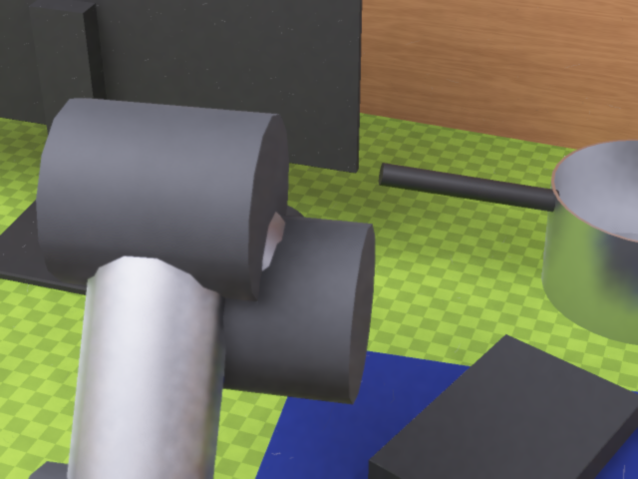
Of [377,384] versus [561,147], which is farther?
[561,147]

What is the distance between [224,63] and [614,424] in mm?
466

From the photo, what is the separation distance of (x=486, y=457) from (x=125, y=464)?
401 mm

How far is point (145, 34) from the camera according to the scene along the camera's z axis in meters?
1.050

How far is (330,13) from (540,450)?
40.7 cm

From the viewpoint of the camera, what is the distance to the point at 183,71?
41.68 inches

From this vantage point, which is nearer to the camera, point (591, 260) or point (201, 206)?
point (201, 206)

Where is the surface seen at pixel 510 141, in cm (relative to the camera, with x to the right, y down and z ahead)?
(23.8, -12.2, 140.9)

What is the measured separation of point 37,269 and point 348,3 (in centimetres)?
43.3

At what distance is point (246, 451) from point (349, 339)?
0.382 meters

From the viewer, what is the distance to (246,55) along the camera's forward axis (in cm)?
102.9

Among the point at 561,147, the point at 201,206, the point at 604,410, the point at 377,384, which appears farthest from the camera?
the point at 561,147

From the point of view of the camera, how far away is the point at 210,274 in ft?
1.932

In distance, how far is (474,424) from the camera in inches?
36.94

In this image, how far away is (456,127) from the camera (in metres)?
1.434

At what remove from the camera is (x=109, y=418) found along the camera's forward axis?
58.9 cm

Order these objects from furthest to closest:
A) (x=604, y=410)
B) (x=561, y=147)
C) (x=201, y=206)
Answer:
1. (x=561, y=147)
2. (x=604, y=410)
3. (x=201, y=206)

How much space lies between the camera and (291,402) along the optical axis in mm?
1007

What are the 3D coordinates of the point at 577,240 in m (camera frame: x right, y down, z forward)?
(0.240, 0.001, 1.057)

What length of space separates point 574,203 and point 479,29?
0.280 meters

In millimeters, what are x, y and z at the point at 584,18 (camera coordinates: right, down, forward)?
(304, -253, 1302)

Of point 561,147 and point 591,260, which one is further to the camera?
point 561,147

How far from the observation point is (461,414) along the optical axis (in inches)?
37.34
